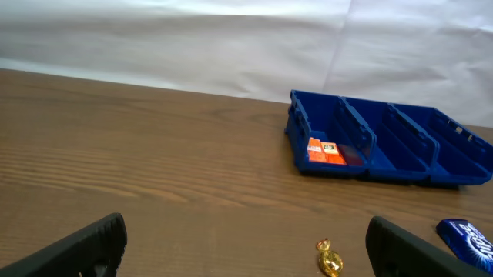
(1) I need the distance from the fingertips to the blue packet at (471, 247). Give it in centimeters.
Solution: 33.1
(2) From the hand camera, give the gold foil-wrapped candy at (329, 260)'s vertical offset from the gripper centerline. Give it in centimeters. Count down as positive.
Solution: 15.9
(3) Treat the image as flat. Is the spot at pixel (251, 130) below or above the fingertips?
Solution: Above.
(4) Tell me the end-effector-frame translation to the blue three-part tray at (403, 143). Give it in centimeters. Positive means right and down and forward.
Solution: [25.8, 12.3, 32.4]
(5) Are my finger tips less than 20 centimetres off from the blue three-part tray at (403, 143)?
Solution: No.
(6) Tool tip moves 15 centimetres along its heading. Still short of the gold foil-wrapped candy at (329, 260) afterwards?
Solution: No.
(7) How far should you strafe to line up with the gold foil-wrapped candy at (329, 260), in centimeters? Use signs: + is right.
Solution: 8.6
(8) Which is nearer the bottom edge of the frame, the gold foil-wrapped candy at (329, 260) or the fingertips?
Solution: The gold foil-wrapped candy at (329, 260).
